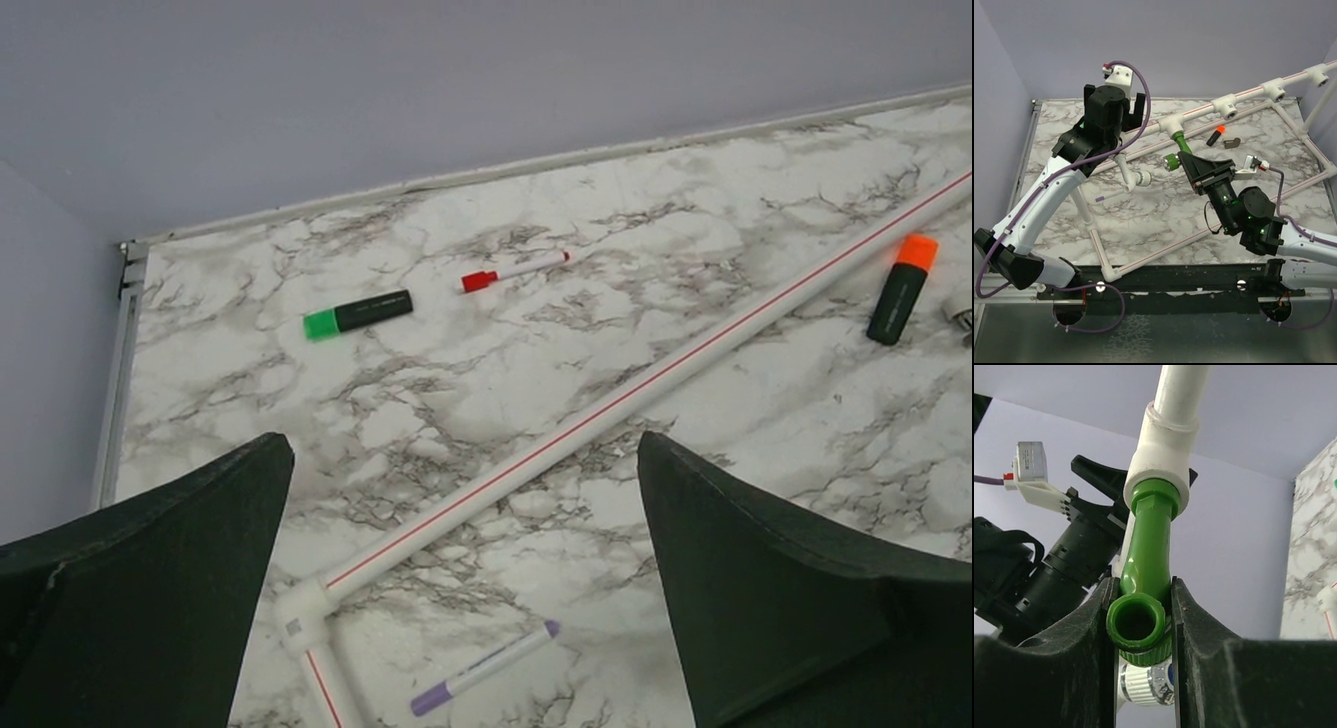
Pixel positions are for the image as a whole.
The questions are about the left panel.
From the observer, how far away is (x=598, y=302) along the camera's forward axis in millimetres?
548

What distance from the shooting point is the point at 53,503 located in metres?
0.544

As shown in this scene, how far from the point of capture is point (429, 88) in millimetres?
537

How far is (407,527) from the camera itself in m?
0.470

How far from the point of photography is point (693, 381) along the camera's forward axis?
0.508 meters

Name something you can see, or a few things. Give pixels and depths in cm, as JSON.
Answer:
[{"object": "green marker", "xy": [358, 312], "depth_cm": 56.4}, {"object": "red pen", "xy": [514, 273], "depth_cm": 57.0}, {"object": "purple pen", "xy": [483, 667], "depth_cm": 44.3}]

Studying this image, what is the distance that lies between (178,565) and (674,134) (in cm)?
63.1

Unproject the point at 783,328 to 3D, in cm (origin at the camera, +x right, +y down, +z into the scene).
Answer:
(25.5, -3.8, 51.5)

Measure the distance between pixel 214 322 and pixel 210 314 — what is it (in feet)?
0.039

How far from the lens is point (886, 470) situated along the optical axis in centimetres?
45.9

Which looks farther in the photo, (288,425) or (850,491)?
(288,425)

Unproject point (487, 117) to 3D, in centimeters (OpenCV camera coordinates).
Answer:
(-0.4, -24.6, 57.4)

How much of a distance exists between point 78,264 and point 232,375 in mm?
225

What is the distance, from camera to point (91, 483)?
22.79 inches

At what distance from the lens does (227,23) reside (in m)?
0.460

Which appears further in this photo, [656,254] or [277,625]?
[656,254]

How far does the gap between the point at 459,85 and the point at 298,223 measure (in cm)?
22.6

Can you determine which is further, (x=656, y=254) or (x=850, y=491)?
(x=656, y=254)
